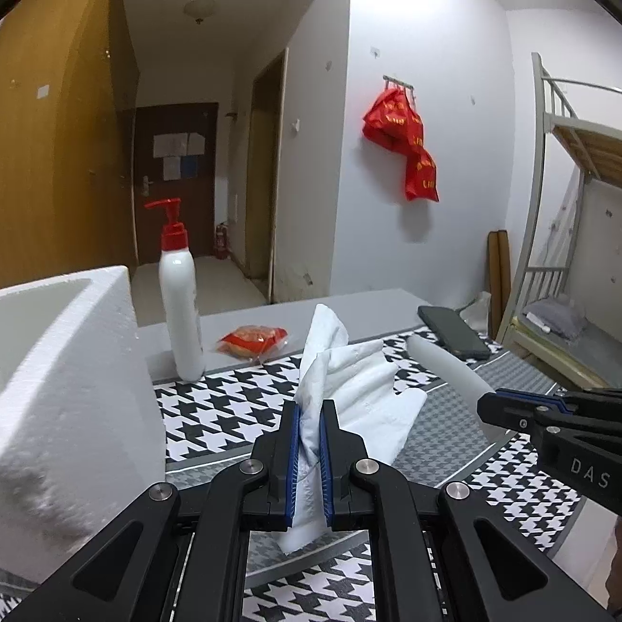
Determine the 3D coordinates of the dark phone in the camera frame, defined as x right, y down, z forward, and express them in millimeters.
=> (233, 0, 435)
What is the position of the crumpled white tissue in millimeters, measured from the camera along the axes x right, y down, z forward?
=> (23, 25, 145)
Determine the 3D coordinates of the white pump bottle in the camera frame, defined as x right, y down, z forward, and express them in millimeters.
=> (-126, -26, 275)
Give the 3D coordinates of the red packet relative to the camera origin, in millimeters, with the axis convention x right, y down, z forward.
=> (-68, 9, 366)
